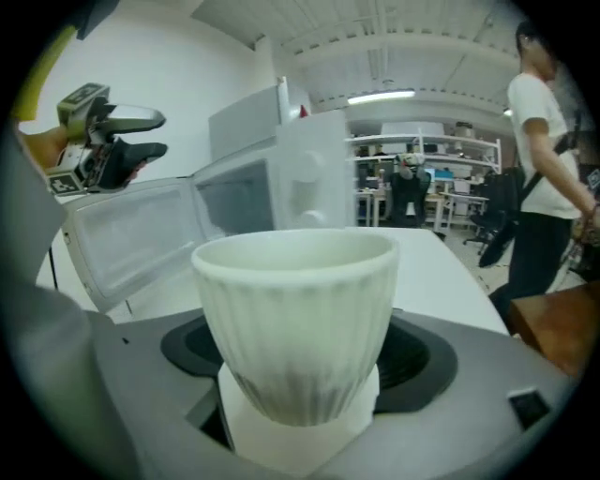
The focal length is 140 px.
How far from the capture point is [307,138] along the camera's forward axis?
0.161 meters

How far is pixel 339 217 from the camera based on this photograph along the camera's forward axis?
0.178 m

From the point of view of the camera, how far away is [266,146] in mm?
218

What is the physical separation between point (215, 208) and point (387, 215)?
6.562ft

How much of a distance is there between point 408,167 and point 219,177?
5.762 ft

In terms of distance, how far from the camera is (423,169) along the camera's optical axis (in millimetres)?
1163

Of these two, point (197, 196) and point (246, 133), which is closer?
point (197, 196)

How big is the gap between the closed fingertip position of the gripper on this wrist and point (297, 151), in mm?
184

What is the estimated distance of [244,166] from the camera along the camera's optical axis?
0.256 metres

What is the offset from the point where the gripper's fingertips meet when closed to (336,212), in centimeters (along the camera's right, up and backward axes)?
(5.3, 8.7, -7.1)

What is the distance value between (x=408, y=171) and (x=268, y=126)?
1.484 m

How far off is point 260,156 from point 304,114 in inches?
30.21

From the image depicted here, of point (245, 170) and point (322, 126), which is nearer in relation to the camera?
point (322, 126)

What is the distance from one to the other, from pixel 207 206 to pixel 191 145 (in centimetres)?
70.9

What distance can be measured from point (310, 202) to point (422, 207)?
77.00 inches

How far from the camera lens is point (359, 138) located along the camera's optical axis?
2397 mm

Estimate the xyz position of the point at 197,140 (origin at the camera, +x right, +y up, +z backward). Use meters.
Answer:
(-0.691, 0.659, -0.710)

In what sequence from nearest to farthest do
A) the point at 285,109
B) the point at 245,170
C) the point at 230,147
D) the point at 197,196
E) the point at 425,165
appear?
the point at 245,170 → the point at 197,196 → the point at 285,109 → the point at 230,147 → the point at 425,165

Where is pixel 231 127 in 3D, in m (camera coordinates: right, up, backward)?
(-0.400, 0.643, -0.644)

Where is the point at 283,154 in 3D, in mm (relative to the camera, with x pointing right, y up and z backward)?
(-25, 122, -187)

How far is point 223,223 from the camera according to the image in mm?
456

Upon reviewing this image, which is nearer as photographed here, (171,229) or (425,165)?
(171,229)

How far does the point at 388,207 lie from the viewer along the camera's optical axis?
1.704m

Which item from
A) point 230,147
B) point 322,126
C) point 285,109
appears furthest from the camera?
point 230,147

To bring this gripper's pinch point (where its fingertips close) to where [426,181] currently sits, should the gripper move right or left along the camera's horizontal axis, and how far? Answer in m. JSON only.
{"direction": "right", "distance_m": 1.454}

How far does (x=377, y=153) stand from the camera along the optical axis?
8.446 ft
